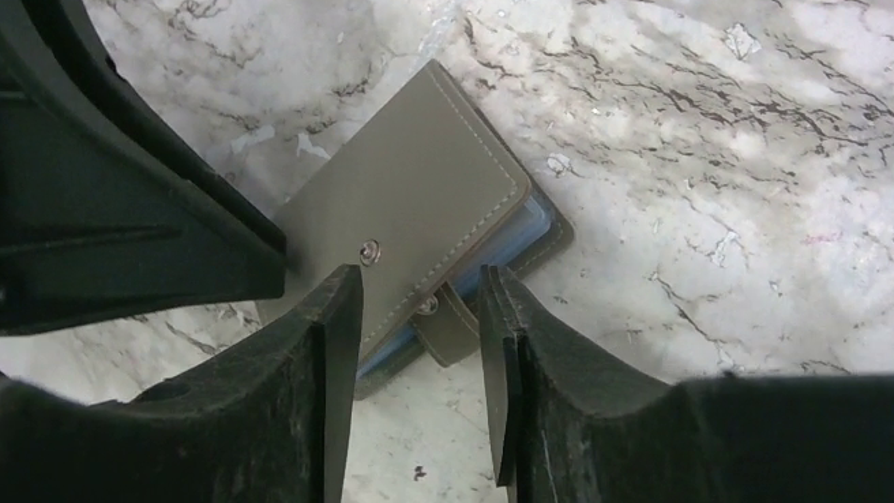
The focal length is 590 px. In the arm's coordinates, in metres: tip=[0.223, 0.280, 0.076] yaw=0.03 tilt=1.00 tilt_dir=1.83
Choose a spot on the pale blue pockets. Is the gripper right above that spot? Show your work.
Pale blue pockets: at (523, 231)
Where the gripper would land: (466, 271)
Error right in the picture ≈ 0.015 m
Error up in the picture ≈ 0.013 m
Picture right, in the arm's axes = (cos(yaw), sin(yaw)) = (cos(0.03), sin(0.03)) = (1.000, 0.030)
Picture up, in the arm's axes = (-sin(yaw), cos(yaw)) = (-0.030, 1.000)
Move = error right × picture right + error up × picture up = 0.015 × (1.000, 0.030) + 0.013 × (-0.030, 1.000) = (0.015, 0.013) m
Goal = tip + move = (0.223, 0.280) + (0.015, 0.013) = (0.238, 0.293) m
Length of the move = √(0.015² + 0.013²) = 0.01985 m
Lined up (within 0.02 m)? 0.01985 < 0.02, so yes
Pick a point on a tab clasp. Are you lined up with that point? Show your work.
Tab clasp: at (450, 334)
Where the gripper would land: (466, 271)
Error right in the picture ≈ -0.008 m
Error up in the picture ≈ -0.021 m
Picture right, in the arm's axes = (cos(yaw), sin(yaw)) = (cos(0.03), sin(0.03)) = (1.000, 0.030)
Picture up, in the arm's axes = (-sin(yaw), cos(yaw)) = (-0.030, 1.000)
Move = error right × picture right + error up × picture up = -0.008 × (1.000, 0.030) + (-0.021) × (-0.030, 1.000) = (-0.007, -0.021) m
Goal = tip + move = (0.223, 0.280) + (-0.007, -0.021) = (0.216, 0.259) m
Length of the move = √((-0.007)² + (-0.021)²) = 0.022 m
Lined up (within 0.02 m)? 0.022 ≥ 0.02, so no
